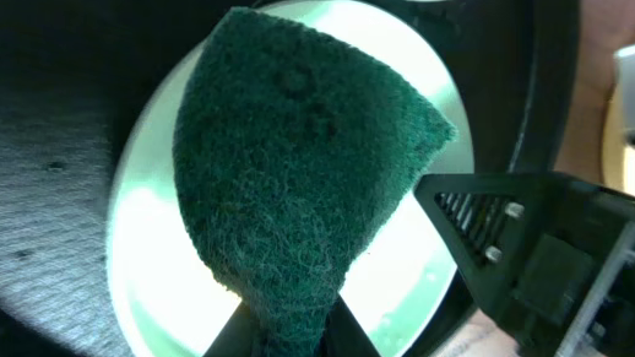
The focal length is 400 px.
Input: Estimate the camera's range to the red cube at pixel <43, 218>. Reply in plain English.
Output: I don't see a red cube.
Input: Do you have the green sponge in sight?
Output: Yes.
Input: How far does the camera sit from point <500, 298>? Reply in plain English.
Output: 16.2 cm, roughly.
